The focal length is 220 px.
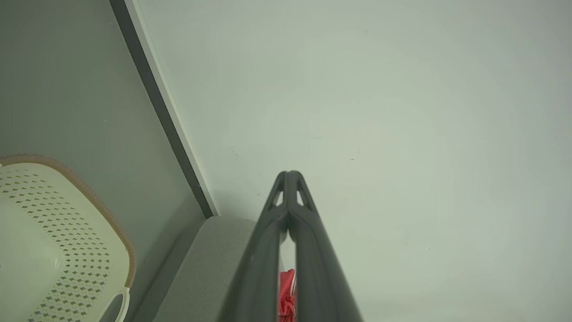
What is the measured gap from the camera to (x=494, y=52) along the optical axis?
435 millimetres

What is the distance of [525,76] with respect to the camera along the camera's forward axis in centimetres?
45.3

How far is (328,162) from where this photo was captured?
681mm

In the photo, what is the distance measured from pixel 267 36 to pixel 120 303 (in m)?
0.646

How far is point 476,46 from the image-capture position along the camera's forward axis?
448 millimetres

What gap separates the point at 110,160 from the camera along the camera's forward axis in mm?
522

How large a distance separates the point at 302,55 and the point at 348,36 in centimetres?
11.8

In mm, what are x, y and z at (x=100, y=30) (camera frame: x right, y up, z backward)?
(-449, 340, -486)

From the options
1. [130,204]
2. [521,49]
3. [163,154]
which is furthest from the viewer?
[163,154]

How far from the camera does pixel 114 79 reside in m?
0.534

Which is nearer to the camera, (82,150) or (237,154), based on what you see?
(82,150)

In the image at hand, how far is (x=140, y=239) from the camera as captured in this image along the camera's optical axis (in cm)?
60.7

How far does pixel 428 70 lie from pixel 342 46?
0.209 m

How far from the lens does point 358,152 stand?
627 mm

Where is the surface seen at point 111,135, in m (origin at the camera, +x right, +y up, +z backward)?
(-0.444, 0.090, -0.528)

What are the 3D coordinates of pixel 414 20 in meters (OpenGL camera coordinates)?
(0.289, 0.343, -0.474)

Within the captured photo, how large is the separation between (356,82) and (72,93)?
25.86 inches

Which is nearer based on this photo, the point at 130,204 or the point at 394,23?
the point at 394,23

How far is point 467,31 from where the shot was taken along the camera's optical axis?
45.1cm

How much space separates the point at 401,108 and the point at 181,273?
754mm

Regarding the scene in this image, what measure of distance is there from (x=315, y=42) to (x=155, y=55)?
0.412m

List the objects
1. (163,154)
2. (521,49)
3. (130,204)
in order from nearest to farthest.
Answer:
(521,49)
(130,204)
(163,154)
